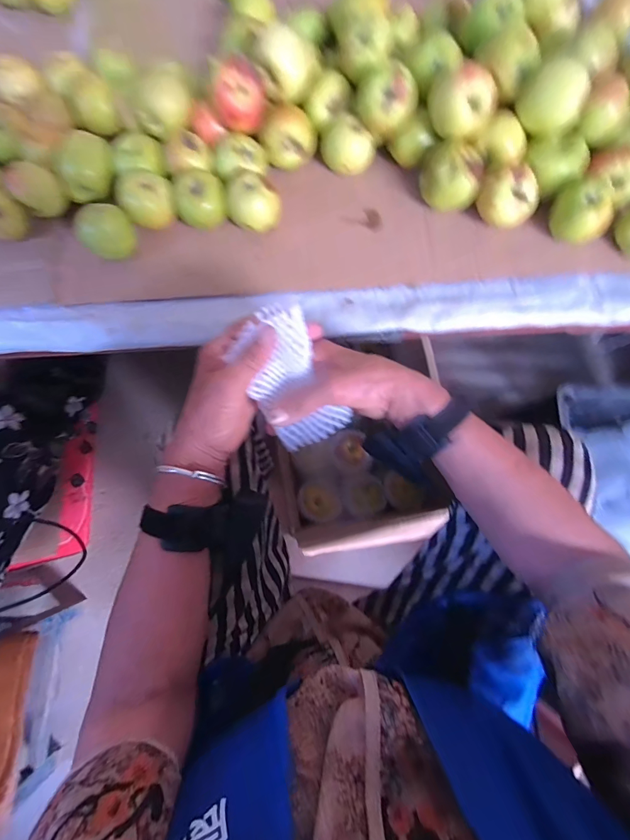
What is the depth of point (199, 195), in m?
0.42
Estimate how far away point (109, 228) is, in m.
0.41
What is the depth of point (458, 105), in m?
0.38
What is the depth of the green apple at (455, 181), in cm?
43.9
